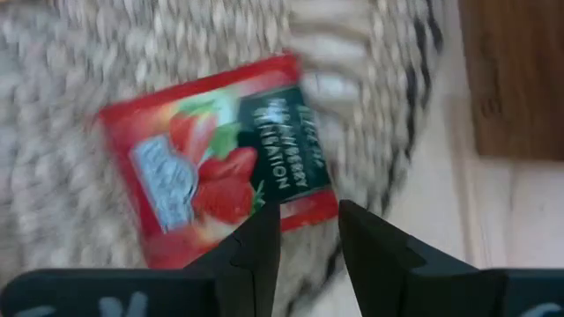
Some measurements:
Operator: Find: distance between gripper tips and the strawberry tea sachet seen at 214,142.
Robot: 1.8 inches
